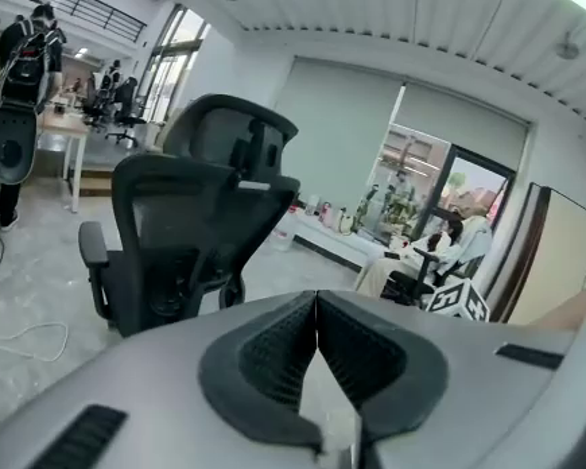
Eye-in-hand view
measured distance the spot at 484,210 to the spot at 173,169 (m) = 3.19
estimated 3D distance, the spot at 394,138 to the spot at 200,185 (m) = 2.69
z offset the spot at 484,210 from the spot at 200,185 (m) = 1.62
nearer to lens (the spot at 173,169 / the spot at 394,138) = spot at 173,169
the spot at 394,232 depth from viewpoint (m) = 2.60
